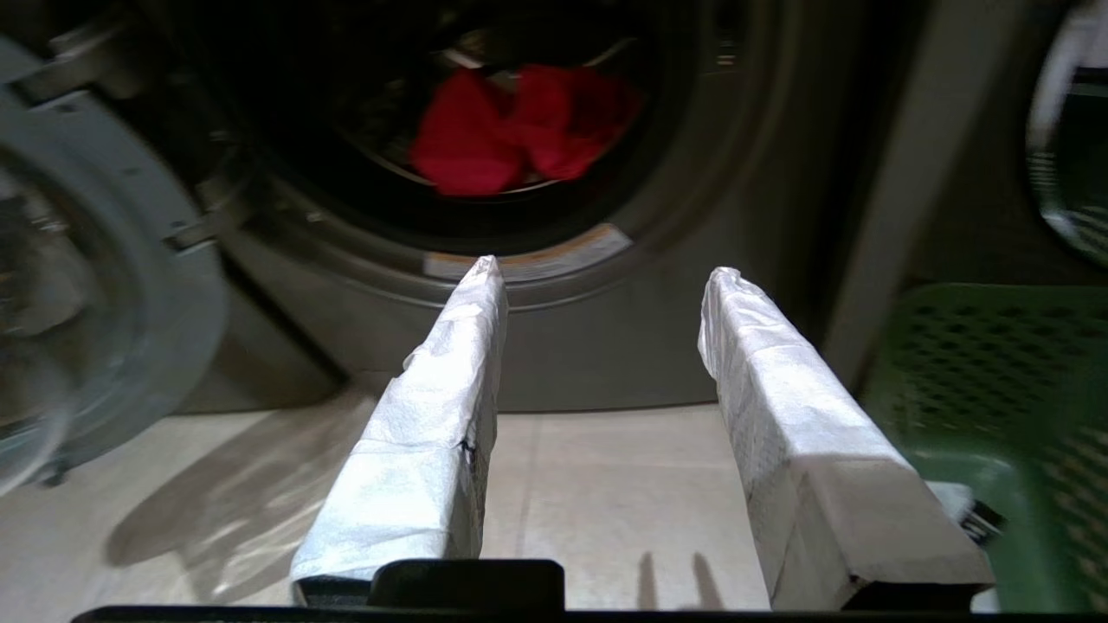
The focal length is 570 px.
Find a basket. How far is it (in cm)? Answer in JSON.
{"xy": [995, 371], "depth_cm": 64.5}
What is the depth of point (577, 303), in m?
0.660
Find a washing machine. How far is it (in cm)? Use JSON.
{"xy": [605, 355], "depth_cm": 73.8}
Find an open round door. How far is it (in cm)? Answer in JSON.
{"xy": [78, 304], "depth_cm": 50.2}
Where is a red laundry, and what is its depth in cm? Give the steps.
Location: (518, 131)
Endpoints: (519, 68), (525, 177)
Size in pixels = sqrt((525 - 519)^2 + (177 - 68)^2) = 109 px
Actual size ≈ 11.7 cm
Depth = focal length * actual size / size in pixels = 570 * 11.7 / 109 = 61.2 cm
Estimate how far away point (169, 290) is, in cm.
54.9
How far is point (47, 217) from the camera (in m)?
0.457
